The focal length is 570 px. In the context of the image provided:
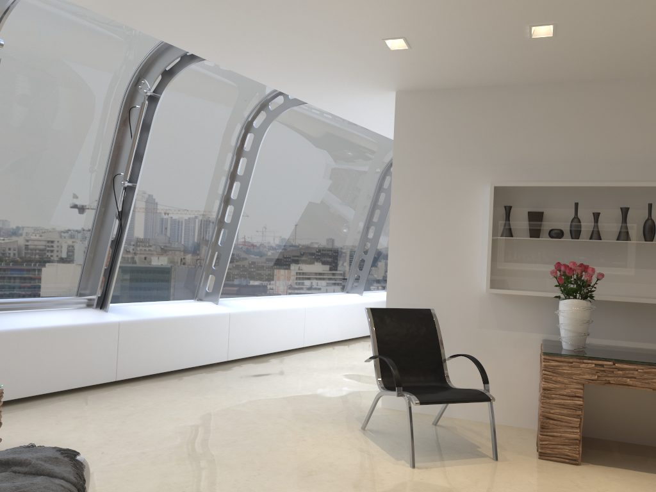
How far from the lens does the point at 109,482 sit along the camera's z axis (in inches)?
128

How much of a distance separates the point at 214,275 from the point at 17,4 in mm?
3573

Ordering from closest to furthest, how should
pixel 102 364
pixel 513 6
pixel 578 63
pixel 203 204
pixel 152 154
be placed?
1. pixel 513 6
2. pixel 578 63
3. pixel 102 364
4. pixel 152 154
5. pixel 203 204

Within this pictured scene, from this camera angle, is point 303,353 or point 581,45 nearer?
point 581,45

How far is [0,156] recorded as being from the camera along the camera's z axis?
467 centimetres

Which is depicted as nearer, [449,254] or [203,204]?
[449,254]

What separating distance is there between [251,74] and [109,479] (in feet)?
11.0

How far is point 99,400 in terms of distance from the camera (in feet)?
16.3

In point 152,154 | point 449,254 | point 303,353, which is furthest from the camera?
point 303,353

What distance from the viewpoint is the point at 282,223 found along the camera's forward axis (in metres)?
7.91

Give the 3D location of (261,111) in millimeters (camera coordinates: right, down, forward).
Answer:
(-780, -1564, 6621)

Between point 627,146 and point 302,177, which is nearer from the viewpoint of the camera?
point 627,146

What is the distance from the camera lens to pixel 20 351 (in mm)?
4709

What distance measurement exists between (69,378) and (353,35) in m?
3.80

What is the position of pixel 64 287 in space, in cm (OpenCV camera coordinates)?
(-256, 41, 552)

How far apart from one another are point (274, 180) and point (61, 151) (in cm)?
295

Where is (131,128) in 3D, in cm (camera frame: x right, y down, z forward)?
(-184, -110, 530)

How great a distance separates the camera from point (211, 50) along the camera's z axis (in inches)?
173

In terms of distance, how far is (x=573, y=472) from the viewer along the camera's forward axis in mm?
3768

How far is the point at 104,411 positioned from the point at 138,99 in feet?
9.23

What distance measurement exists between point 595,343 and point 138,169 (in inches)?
171

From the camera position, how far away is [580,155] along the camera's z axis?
4.67m

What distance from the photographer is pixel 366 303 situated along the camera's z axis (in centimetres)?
951
